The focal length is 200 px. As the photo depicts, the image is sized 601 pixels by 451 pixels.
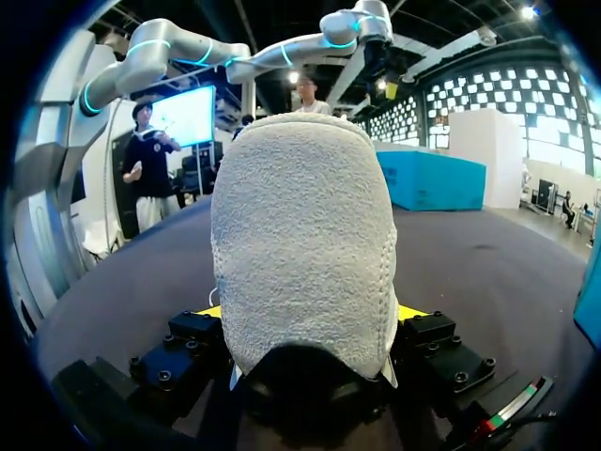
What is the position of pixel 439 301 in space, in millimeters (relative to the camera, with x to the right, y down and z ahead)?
(112, 62, 141)

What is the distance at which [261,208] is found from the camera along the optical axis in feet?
0.20

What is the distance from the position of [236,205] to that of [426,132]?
660.5cm

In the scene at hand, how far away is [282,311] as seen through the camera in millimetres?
55

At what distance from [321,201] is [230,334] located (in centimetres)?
5.5

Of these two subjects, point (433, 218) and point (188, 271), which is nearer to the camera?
point (188, 271)

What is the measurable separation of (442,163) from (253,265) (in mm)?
488

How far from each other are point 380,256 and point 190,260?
25.0 centimetres

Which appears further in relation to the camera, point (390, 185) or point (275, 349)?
point (390, 185)

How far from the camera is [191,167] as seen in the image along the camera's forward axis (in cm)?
303.3

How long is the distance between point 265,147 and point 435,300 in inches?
6.84

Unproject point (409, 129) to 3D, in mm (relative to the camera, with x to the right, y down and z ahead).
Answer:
(3126, -3297, 5262)

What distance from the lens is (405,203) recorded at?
0.43 meters

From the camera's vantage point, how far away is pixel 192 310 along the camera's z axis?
13.9 centimetres

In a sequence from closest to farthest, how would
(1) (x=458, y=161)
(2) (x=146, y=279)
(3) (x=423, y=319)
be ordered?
(3) (x=423, y=319)
(2) (x=146, y=279)
(1) (x=458, y=161)

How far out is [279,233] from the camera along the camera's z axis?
0.06 m

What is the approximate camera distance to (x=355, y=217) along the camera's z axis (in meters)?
0.06

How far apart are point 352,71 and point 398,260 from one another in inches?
238.74

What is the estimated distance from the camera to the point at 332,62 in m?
3.90

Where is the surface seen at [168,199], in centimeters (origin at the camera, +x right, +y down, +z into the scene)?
(-124.7, -26.8, 135.4)

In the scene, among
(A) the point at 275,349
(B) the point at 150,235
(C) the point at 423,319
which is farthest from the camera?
(B) the point at 150,235

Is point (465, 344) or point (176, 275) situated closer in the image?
point (465, 344)

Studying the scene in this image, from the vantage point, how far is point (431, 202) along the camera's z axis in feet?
1.35
